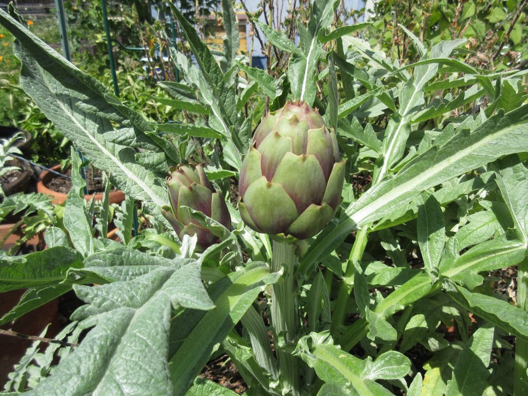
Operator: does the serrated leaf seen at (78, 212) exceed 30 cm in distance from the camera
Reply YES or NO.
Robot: YES.
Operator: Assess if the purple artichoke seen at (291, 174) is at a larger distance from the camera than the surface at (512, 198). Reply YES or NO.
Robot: NO.
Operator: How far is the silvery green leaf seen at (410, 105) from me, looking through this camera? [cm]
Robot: 63.3 cm.
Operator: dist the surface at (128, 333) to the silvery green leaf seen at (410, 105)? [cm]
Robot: 41.1 cm.
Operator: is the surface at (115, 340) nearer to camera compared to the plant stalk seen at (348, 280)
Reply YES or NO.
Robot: YES.
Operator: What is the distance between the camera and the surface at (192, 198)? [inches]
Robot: 20.0 in.
